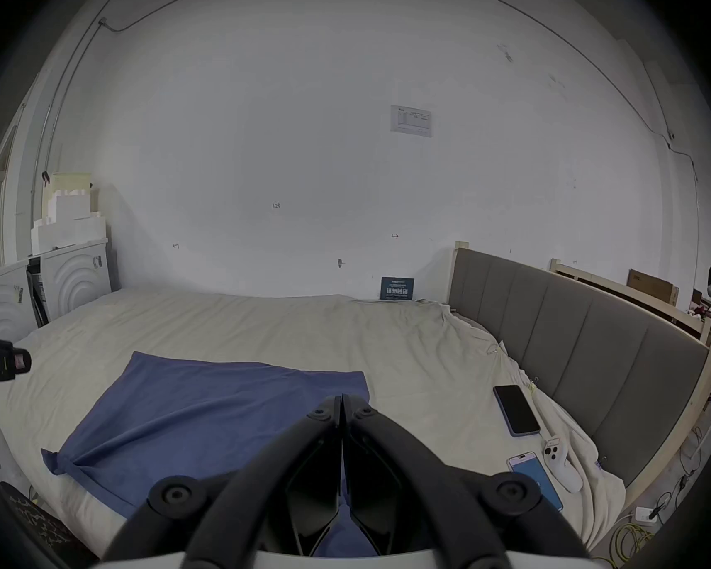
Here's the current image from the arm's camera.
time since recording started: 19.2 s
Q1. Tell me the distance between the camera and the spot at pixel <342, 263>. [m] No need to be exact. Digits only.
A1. 1.21

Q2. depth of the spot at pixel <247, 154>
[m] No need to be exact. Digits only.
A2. 1.03

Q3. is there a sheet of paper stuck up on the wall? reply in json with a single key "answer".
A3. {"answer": "yes"}

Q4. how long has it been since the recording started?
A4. 19.2 seconds

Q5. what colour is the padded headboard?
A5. grey

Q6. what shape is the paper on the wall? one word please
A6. rectangular

